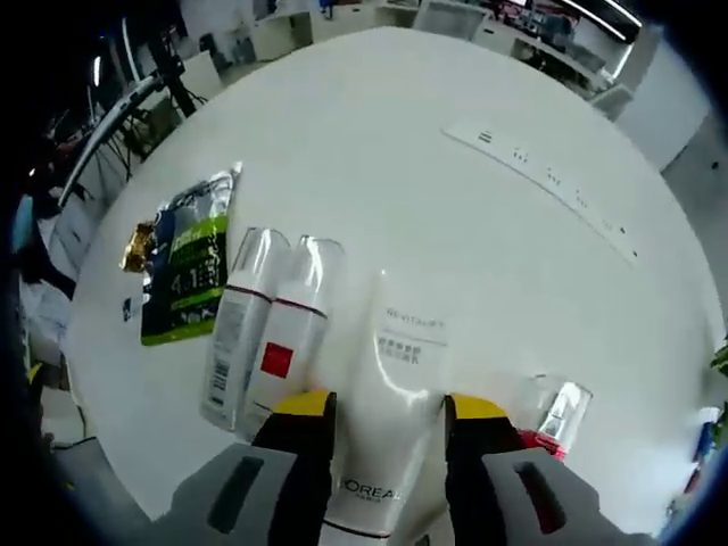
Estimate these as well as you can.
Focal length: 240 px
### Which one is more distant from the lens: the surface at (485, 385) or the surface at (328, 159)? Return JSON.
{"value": "surface at (328, 159)"}

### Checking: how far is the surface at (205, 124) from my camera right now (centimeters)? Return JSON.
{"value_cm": 23.6}

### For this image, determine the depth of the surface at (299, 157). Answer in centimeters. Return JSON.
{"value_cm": 19.1}

